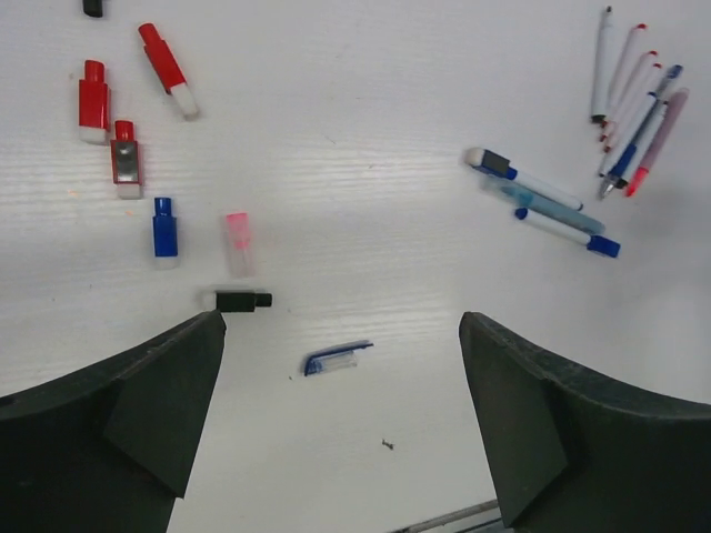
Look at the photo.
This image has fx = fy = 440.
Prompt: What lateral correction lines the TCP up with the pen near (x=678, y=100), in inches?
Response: 11.0 in right

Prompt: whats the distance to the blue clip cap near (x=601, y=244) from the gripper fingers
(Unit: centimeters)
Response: Approx. 28.6 cm

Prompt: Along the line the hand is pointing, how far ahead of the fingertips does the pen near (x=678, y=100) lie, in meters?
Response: Approx. 0.263 m

